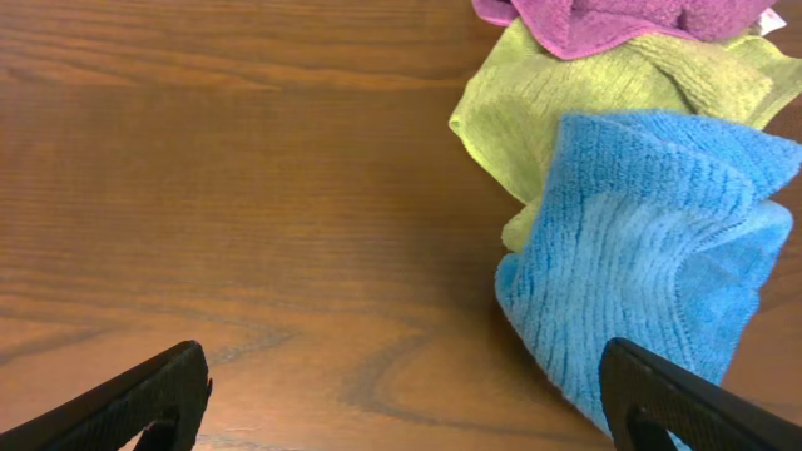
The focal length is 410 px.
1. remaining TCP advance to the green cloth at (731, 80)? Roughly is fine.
18cm
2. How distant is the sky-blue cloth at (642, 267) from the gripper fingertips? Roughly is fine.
19cm
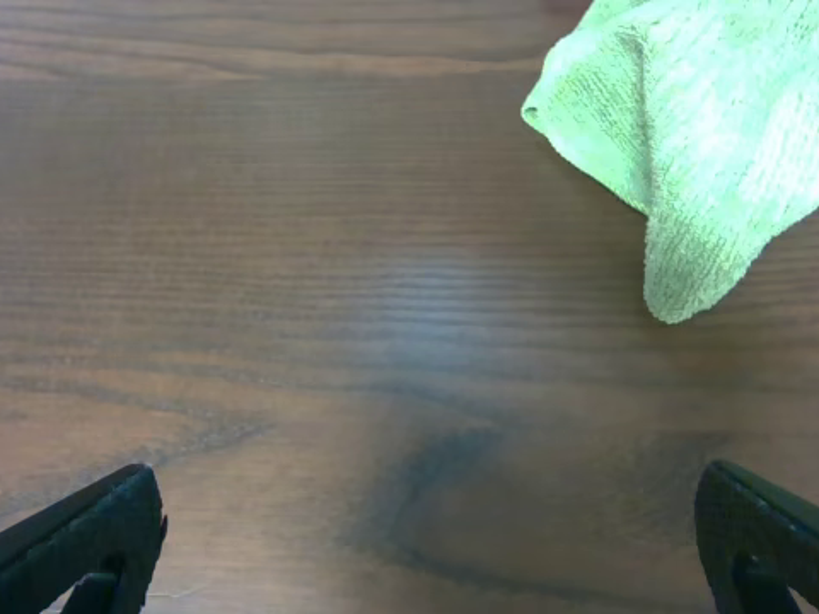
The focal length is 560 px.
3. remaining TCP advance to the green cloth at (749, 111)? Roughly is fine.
13cm
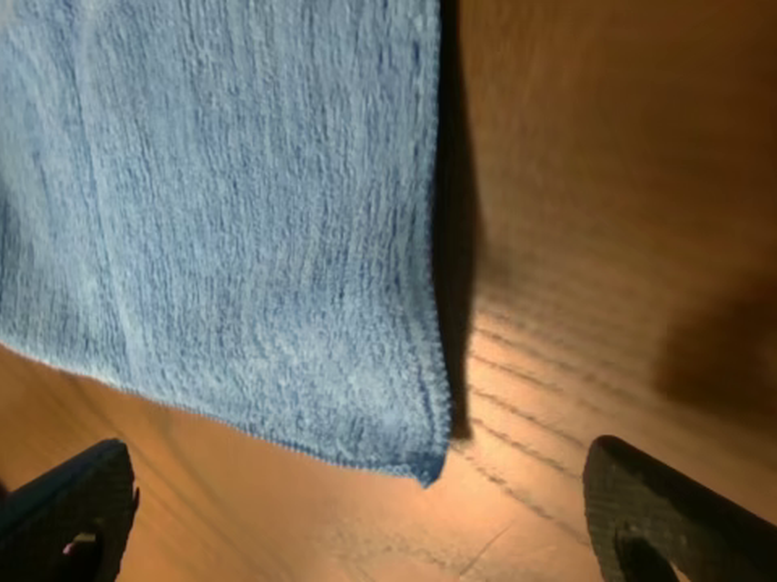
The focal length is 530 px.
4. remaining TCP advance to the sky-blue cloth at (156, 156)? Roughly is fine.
10cm
